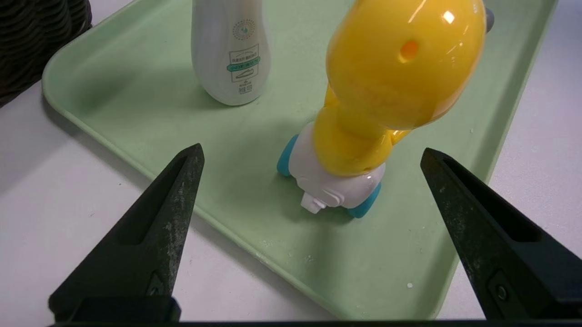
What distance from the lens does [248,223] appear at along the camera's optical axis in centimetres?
16.5

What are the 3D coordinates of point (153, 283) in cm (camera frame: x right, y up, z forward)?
(-3.4, -3.0, 7.3)

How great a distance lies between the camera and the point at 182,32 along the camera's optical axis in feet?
0.71

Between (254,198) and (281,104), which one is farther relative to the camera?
(281,104)

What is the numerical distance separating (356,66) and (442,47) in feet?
0.08

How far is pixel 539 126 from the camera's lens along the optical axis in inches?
8.69

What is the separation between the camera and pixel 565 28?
0.890 feet

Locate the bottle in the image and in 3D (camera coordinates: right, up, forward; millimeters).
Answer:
(231, 50), at (-30, 59, 150)

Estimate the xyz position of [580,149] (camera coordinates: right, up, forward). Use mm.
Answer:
(215, 12, 215)

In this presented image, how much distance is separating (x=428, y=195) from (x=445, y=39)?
0.12m

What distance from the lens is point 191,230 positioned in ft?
0.53

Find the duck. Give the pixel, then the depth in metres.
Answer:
(399, 68), 0.085 metres

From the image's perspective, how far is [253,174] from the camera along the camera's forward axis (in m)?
0.18

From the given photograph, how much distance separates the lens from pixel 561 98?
9.23 inches

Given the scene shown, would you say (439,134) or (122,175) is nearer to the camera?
(122,175)

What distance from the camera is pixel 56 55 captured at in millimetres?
179

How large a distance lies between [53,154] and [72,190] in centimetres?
2.8

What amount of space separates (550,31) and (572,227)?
7.48 inches

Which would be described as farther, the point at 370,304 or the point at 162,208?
the point at 370,304
